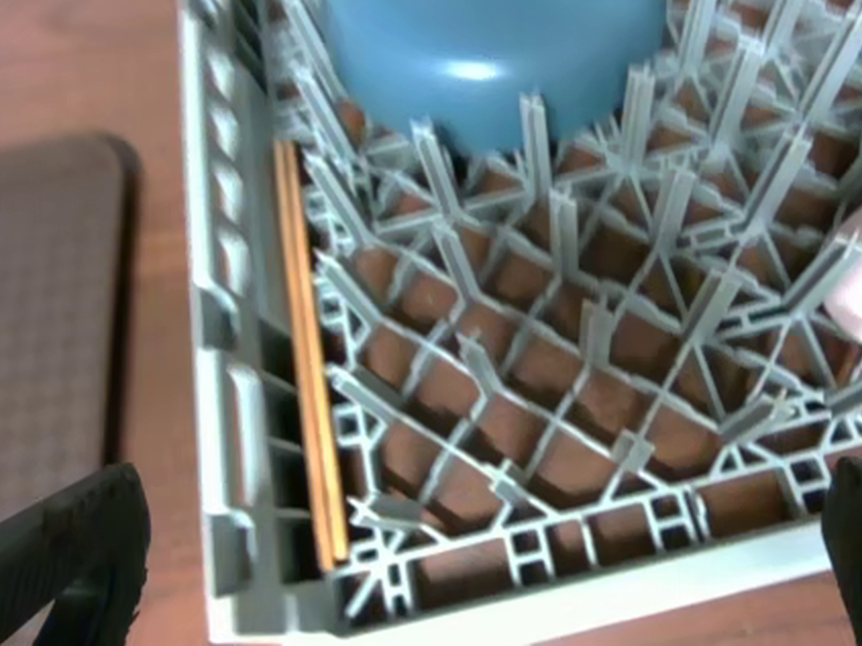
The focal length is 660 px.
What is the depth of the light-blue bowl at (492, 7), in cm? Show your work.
True span ≈ 17.9 cm
Edges: (327, 33), (663, 33)
Span in the image = 663 - 327 = 336 px
Distance = focal length · true span / span in the image = 660 · 17.9 / 336 = 35.2 cm
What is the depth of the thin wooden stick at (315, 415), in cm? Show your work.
True span ≈ 23.7 cm
Edges: (280, 145), (335, 566)
Span in the image = √((335 - 280)² + (566 - 145)²) = 425 px
Distance = focal length · true span / span in the image = 660 · 23.7 / 425 = 36.8 cm
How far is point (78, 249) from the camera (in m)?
0.412
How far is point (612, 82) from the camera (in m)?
0.342
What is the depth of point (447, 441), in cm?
32.2
